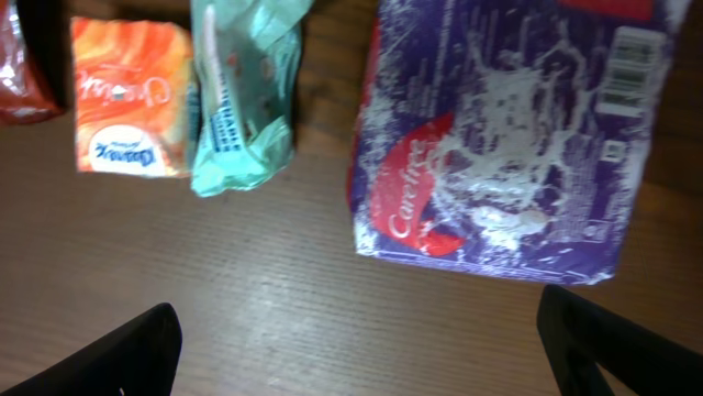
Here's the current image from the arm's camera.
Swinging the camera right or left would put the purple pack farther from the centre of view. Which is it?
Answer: left
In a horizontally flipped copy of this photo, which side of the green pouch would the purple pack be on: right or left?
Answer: left
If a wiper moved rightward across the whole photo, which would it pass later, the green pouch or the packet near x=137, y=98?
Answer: the green pouch
